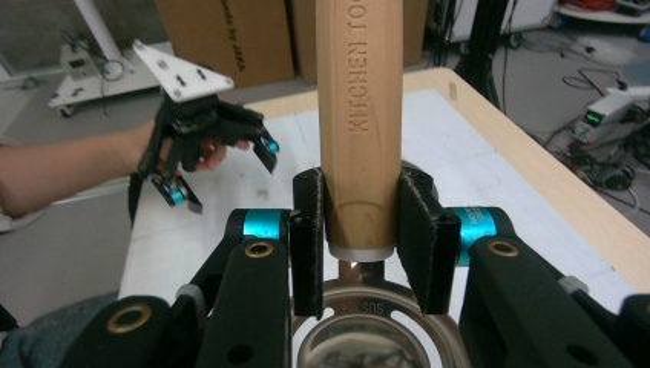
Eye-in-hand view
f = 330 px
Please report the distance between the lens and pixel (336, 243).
10.7 cm.

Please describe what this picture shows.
A black gripper with blue bands holds a wooden handle attached to a metal kitchen tool above a table with a white surface, while a person's hand holds a similar black device to the left, with cardboard boxes and cables in the background.

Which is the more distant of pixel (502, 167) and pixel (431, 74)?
Pixel (431, 74).

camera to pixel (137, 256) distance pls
38.6 cm.

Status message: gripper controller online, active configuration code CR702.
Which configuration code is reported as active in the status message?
CR702

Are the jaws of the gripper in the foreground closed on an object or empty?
The jaws are closed on an object.

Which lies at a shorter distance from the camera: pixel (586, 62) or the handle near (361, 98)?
The handle near (361, 98).

